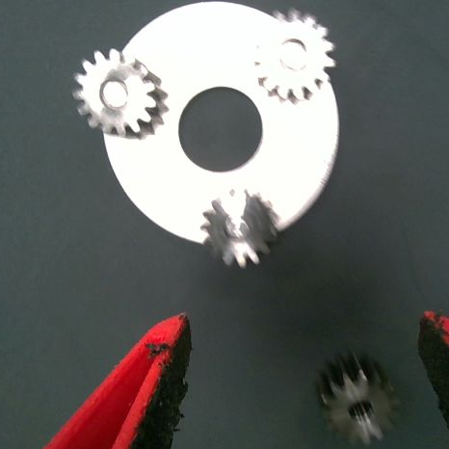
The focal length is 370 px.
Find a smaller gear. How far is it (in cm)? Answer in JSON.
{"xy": [120, 96], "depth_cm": 17.9}
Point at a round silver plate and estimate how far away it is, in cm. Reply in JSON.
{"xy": [199, 47], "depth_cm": 19.9}
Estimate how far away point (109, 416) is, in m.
0.065
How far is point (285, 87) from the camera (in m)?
0.180
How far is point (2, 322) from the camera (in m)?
0.238
